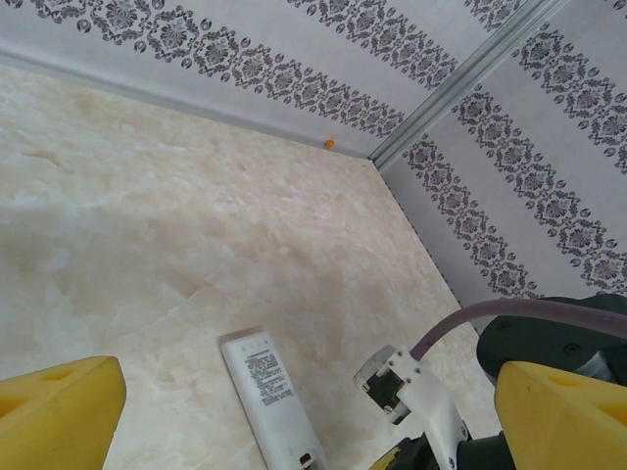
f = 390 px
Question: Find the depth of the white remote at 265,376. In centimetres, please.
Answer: Roughly 32.4cm from the viewpoint.

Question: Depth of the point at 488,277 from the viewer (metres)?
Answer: Depth: 0.712m.

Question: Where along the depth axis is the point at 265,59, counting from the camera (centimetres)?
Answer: About 53.8cm.

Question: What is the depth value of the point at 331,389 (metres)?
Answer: Roughly 0.384m.

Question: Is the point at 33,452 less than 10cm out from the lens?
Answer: Yes

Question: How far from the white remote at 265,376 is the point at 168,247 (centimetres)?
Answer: Around 14.9cm, point to point.

